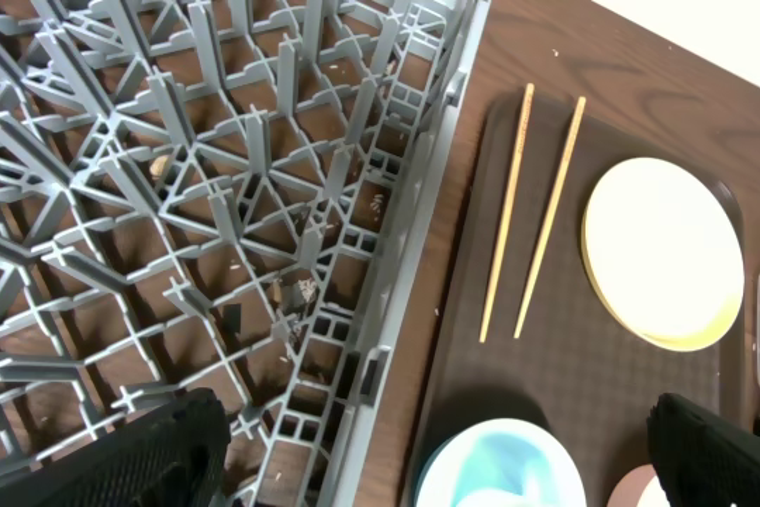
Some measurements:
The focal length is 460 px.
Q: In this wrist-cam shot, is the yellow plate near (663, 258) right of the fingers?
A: Yes.
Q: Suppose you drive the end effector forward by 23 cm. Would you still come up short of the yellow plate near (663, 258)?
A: Yes.
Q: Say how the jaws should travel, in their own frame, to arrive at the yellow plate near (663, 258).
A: Right: 21.9 cm / down: 12.6 cm / forward: 32.4 cm.
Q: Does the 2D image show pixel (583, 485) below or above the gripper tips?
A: Below.
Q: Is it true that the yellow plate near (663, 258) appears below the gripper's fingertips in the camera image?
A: No.
